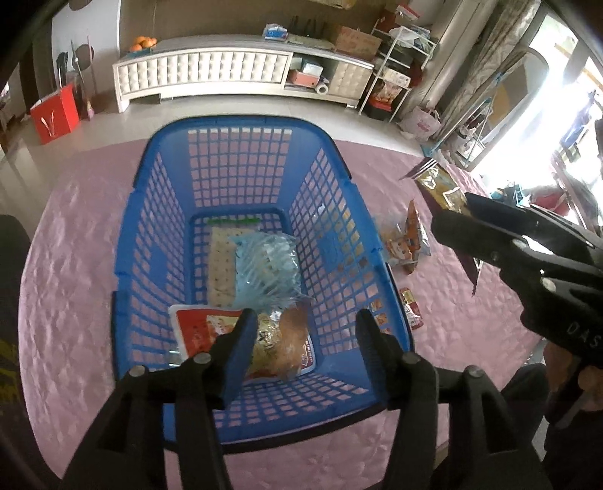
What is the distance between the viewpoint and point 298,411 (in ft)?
0.35

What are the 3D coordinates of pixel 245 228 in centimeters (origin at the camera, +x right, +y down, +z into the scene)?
(-7.1, -2.8, 26.8)

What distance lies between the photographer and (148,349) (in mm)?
113

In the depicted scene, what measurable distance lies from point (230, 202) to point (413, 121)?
1.75 m

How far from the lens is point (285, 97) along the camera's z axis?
4.361 feet

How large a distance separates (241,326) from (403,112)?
6.449 feet

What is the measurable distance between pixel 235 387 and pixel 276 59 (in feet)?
5.07

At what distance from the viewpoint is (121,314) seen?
9.5 cm

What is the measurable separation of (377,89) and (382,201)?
1.46 meters

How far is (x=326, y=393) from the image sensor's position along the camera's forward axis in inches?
5.27

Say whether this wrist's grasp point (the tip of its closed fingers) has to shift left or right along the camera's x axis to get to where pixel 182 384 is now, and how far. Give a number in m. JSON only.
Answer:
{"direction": "left", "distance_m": 0.040}

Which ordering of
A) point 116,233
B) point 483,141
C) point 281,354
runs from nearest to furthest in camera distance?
point 281,354
point 116,233
point 483,141

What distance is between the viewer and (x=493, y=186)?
4.728ft

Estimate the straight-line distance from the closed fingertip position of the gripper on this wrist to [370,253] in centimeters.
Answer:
6.4

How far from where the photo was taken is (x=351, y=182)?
18.4 cm

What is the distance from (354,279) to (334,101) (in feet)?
5.72

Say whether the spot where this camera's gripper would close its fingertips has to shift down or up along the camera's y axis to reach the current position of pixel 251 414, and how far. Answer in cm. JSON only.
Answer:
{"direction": "down", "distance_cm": 5.9}

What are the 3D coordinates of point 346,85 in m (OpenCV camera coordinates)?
(0.287, -1.160, 1.286)

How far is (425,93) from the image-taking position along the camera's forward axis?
4.233 ft

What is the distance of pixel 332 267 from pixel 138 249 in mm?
158

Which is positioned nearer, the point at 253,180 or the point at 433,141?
the point at 253,180

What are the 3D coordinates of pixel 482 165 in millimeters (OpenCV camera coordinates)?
(1491, -728, 1410)

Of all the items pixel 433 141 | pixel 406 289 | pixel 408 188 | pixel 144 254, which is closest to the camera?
pixel 144 254

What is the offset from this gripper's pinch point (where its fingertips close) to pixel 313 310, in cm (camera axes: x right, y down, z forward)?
(0.9, 2.7, 11.0)

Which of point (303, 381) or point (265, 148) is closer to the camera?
point (303, 381)

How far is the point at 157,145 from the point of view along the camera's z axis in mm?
159
